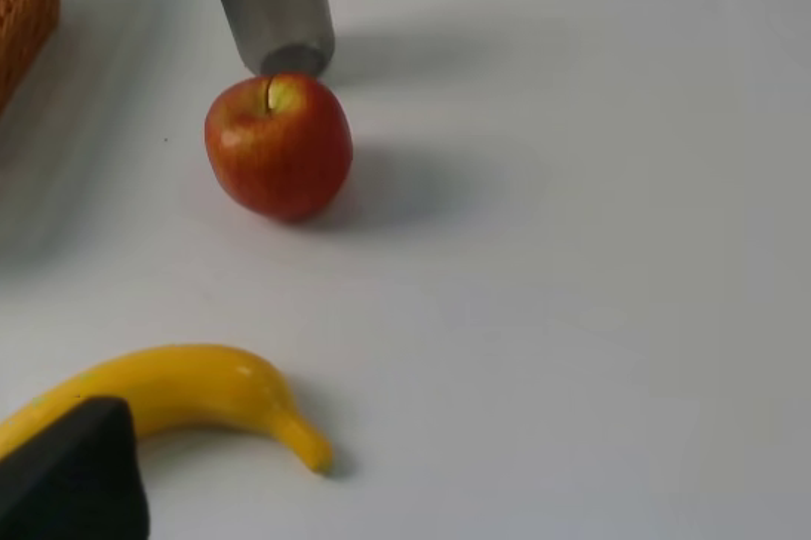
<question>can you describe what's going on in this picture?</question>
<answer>a red apple and a yellow banana are lying on a pale, plain surface. part of a silvery grey object shows at the top edge, and something brown pokes in at the top left corner. a dark, blurry shape, probably part of the gripper, covers the bottom left corner.</answer>
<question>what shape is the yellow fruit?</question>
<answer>long and curved</answer>
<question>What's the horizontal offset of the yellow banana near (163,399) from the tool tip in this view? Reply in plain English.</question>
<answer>13.2 cm left, roughly.</answer>
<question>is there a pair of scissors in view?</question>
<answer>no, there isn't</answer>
